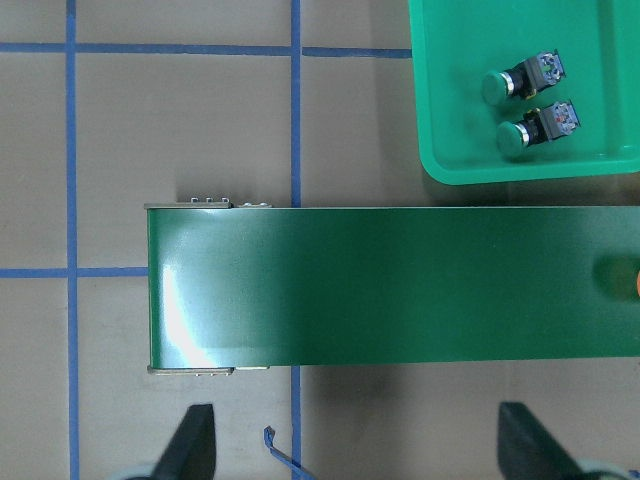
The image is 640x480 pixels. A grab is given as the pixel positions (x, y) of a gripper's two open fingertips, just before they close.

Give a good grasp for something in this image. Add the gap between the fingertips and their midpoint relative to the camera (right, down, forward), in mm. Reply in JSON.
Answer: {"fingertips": [[516, 56], [537, 103]], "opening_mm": 57, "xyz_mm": [223, -175, 508]}

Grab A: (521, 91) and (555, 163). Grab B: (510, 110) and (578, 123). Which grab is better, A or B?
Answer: B

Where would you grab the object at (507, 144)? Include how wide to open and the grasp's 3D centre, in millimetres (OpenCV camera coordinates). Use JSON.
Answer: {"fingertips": [[522, 106], [540, 152]], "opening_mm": 53, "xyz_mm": [228, -121, 509]}

